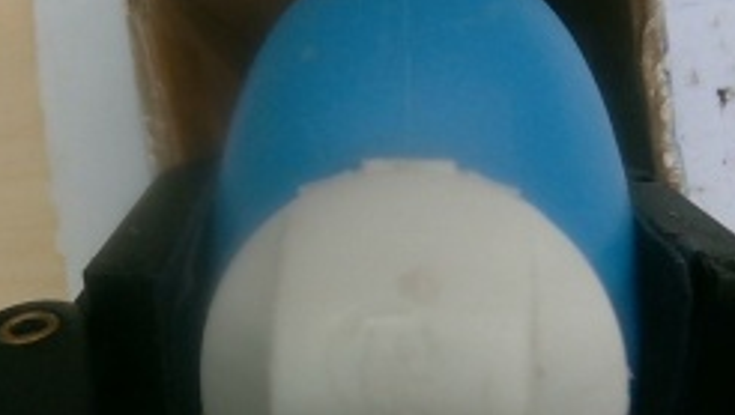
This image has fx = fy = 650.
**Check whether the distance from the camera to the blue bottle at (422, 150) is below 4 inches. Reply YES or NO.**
YES

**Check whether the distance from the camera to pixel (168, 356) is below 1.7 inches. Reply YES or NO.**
NO

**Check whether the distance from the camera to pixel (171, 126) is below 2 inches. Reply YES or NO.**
NO

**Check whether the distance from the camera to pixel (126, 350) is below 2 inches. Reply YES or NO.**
NO

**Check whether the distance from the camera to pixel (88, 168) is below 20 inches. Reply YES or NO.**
YES

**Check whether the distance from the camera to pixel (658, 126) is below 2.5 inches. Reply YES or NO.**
NO

